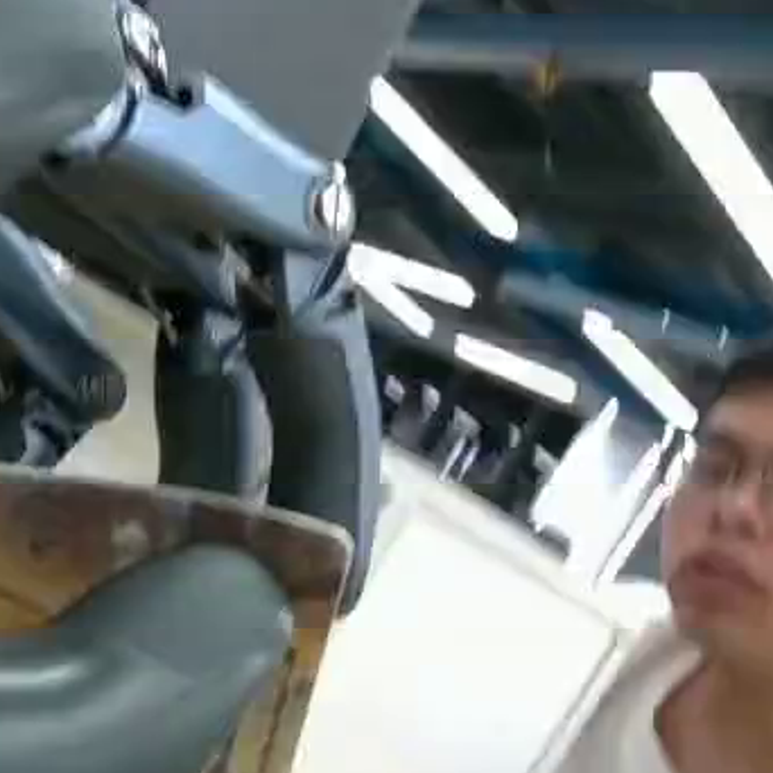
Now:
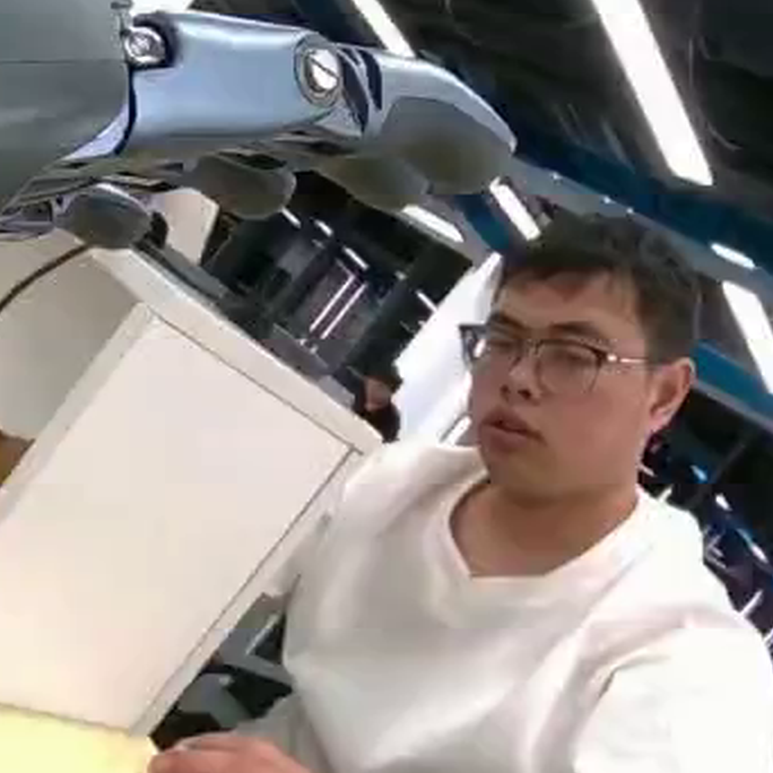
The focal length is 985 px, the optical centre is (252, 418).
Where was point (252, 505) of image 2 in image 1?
[518, 706]
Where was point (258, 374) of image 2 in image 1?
[523, 558]
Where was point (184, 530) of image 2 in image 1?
[448, 741]
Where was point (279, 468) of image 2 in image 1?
[545, 663]
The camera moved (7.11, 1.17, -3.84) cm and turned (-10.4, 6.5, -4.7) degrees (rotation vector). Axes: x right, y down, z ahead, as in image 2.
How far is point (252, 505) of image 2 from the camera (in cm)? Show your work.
Match in image 1: (518, 706)
Lens distortion: small
Corrected for the turn = (518, 706) rotated by (10.4, -6.5, 4.7) degrees = (378, 531)
Parallax in x = 378 - 252 = 126 px
Pixels from centre = 378 - 252 = 126 px
Depth = (focal length * move right - pixels from centre * move ahead) / parallax = (985 * 7.11 - 126 * (-3.84)) / 126 = (7003.35 - (-483.84)) / 126 = 7487.19 / 126 = 59.4 cm
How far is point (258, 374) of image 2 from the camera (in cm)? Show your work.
Match in image 1: (523, 558)
Lens distortion: small
Corrected for the turn = (523, 558) rotated by (10.4, -6.5, 4.7) degrees = (399, 394)
Parallax in x = 399 - 258 = 141 px
Pixels from centre = 399 - 252 = 147 px
Depth = (focal length * move right - pixels from centre * move ahead) / parallax = (985 * 7.11 - 147 * (-3.84)) / 141 = (7003.35 - (-564.48)) / 141 = 7567.83 / 141 = 53.7 cm
